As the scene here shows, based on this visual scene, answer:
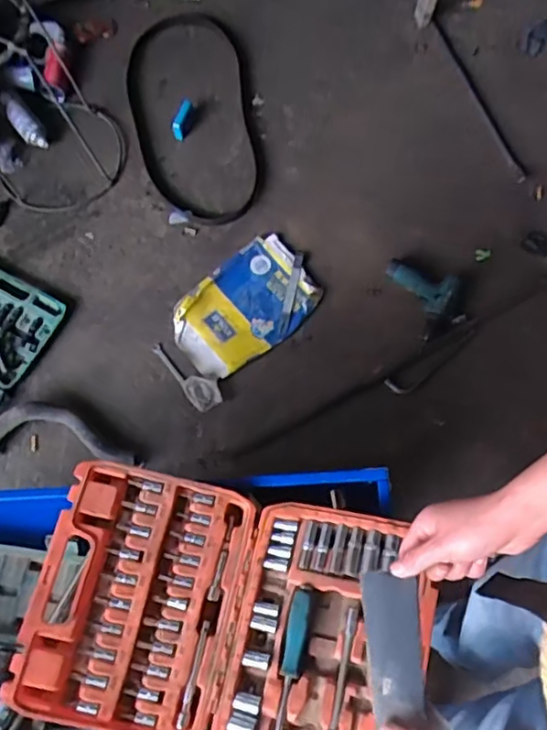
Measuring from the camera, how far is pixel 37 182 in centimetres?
151.7

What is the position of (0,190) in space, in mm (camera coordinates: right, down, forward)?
(-630, -397, 1501)

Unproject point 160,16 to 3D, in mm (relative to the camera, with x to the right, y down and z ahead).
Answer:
(-264, -817, 1552)

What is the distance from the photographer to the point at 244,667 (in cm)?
58.3

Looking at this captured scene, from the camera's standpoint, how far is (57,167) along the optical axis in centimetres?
151.8

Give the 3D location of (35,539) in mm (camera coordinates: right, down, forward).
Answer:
(-269, 198, 694)

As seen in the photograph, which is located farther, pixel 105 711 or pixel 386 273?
pixel 386 273

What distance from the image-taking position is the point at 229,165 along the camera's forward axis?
5.000ft

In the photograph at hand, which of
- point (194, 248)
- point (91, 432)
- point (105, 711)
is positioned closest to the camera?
point (105, 711)

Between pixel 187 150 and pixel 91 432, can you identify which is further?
pixel 187 150

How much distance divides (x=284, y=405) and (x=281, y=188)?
0.527m

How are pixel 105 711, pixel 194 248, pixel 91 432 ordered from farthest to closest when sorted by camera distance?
pixel 194 248 → pixel 91 432 → pixel 105 711

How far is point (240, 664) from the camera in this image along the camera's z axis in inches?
22.78

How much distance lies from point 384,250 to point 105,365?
0.714 m

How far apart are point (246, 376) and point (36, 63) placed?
842mm

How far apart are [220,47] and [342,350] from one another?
76.3 cm

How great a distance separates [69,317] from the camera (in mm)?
1464

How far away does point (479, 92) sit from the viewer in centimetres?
160.4

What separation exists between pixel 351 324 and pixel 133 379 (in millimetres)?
519

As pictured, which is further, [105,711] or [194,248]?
[194,248]

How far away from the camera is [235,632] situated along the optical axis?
0.593 metres

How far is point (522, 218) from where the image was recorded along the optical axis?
5.167 feet

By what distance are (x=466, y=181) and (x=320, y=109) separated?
0.405 meters
